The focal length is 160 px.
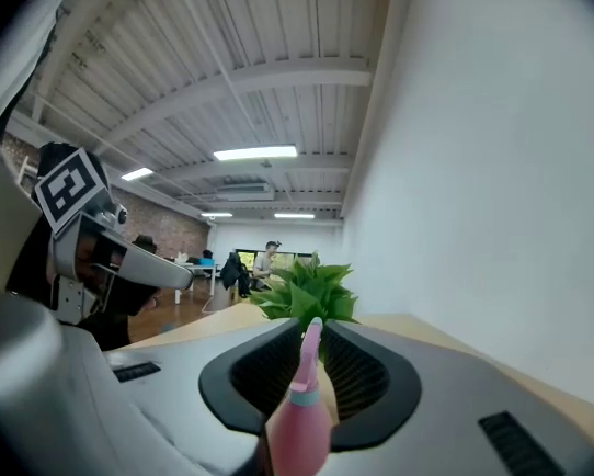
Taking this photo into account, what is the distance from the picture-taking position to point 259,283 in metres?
2.752

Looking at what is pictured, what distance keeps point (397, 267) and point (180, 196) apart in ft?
21.531

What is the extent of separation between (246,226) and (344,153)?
3.793m

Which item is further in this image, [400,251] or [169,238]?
[169,238]

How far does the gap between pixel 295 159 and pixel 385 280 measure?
279.5 centimetres

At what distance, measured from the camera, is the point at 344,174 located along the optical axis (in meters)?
3.695

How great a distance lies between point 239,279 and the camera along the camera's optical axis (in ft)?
10.124

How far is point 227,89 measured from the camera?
1.475m

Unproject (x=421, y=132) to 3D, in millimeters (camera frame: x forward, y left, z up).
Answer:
(713, -721, 632)

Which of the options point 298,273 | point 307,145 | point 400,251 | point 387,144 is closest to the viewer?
point 298,273

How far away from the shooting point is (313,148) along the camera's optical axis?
9.622ft

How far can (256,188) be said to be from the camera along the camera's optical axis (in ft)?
13.847

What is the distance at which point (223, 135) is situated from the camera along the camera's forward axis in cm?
267.2

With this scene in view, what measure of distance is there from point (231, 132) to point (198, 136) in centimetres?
72.0

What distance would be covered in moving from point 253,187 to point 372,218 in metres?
3.327

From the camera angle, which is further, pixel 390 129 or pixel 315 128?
pixel 315 128

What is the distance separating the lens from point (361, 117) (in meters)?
2.050

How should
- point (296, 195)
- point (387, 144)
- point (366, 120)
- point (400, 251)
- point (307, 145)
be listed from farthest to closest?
point (296, 195)
point (307, 145)
point (366, 120)
point (387, 144)
point (400, 251)

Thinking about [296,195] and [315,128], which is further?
[296,195]

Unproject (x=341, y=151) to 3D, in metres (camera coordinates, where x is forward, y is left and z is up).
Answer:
(2.921, -0.840, 1.685)

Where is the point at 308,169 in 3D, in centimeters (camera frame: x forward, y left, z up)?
(313.0, -21.2, 136.1)

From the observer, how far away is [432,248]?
664 millimetres

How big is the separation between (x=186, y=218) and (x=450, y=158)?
6.771 metres
